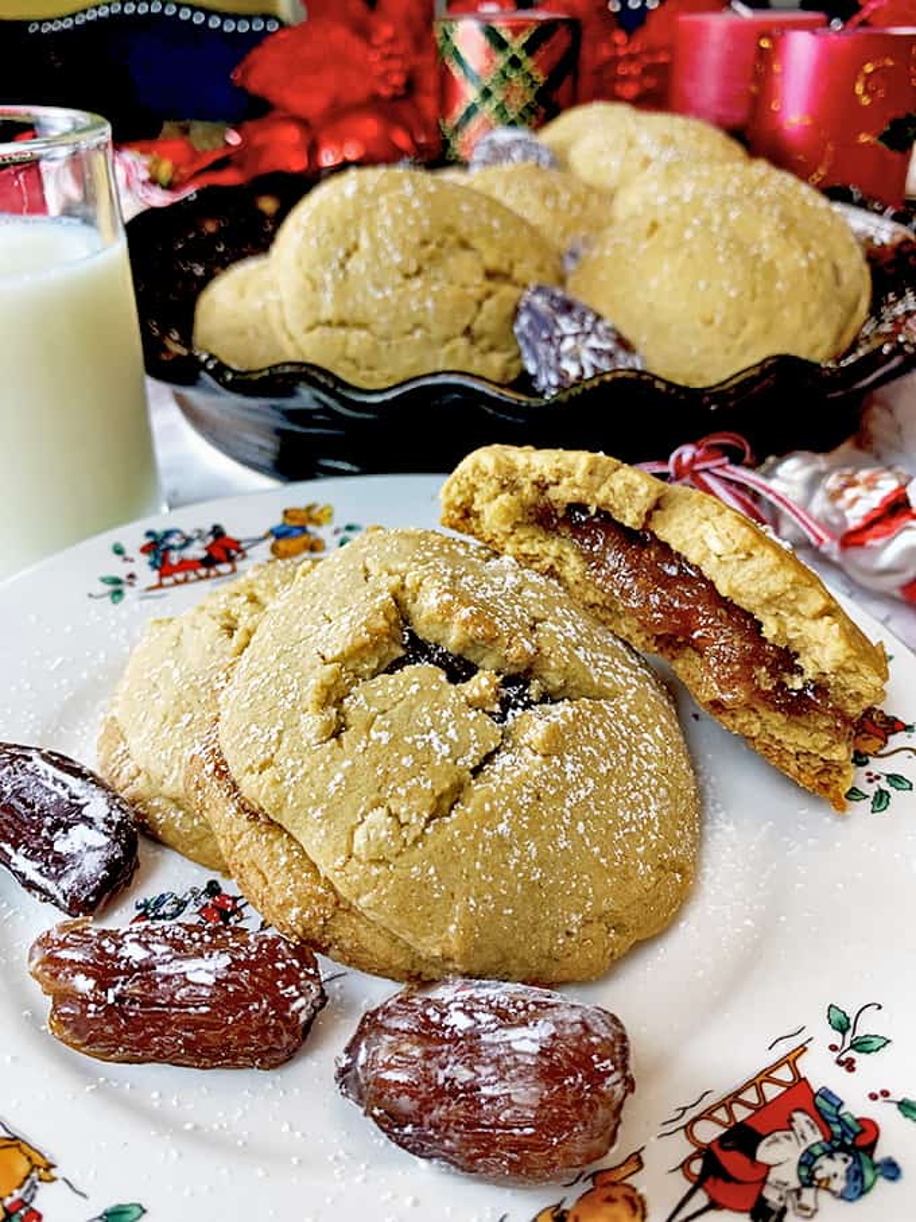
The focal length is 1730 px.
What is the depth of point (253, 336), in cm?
37.6
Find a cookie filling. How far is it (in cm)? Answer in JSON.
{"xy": [691, 616], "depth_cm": 28.4}
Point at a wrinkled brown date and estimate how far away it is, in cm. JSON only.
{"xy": [177, 993], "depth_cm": 24.6}
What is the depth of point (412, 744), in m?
0.261
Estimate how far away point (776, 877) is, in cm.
27.3
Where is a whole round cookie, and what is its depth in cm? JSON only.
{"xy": [466, 757], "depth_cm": 26.2}
